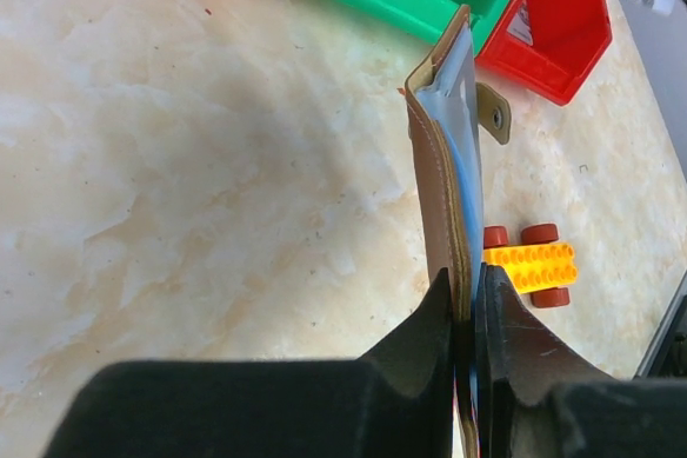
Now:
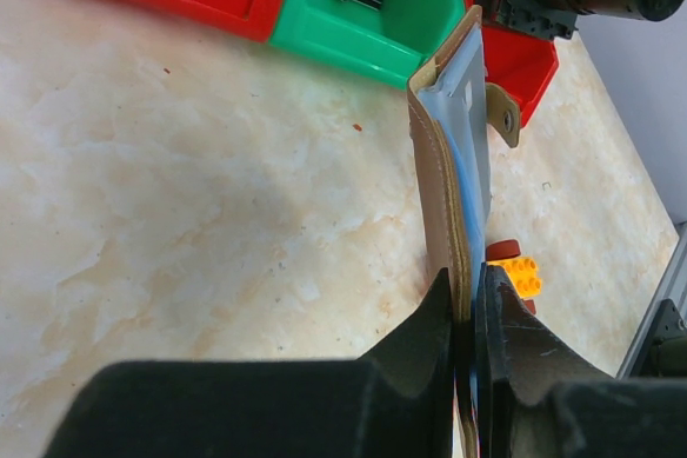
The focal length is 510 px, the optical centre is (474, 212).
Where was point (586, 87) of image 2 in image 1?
[627, 68]
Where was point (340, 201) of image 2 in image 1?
[381, 170]
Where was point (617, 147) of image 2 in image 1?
[652, 133]
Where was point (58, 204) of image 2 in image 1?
[87, 151]
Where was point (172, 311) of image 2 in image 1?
[203, 277]
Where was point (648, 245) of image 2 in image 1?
[675, 237]
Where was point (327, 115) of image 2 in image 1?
[372, 75]
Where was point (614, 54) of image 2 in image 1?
[656, 35]
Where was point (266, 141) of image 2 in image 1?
[308, 99]
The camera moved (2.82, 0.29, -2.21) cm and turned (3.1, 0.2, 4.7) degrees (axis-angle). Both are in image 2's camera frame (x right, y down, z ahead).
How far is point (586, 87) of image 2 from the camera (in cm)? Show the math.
Match in image 1: (627, 68)
Lens distortion: small
Corrected for the turn = (627, 68) rotated by (-3.1, -0.2, -4.7) degrees = (612, 86)
Shift in x = 612 - 586 = 26 px
Pixels from centre = 612 - 474 = 138 px
Depth = (focal length * move right - pixels from centre * move ahead) / shift = (510 * 2.82 - 138 * (-2.21)) / 26 = (1438.2 - (-304.98)) / 26 = 1743.18 / 26 = 67.0 cm
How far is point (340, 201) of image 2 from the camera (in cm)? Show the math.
Match in image 1: (381, 170)
Lens distortion: small
Corrected for the turn = (381, 170) rotated by (-3.1, -0.2, -4.7) degrees = (377, 205)
Shift in x = 377 - 340 = 37 px
Pixels from centre = 377 - 474 = -97 px
Depth = (focal length * move right - pixels from centre * move ahead) / shift = (510 * 2.82 - (-97) * (-2.21)) / 37 = (1438.2 - 214.37) / 37 = 1223.83 / 37 = 33.1 cm
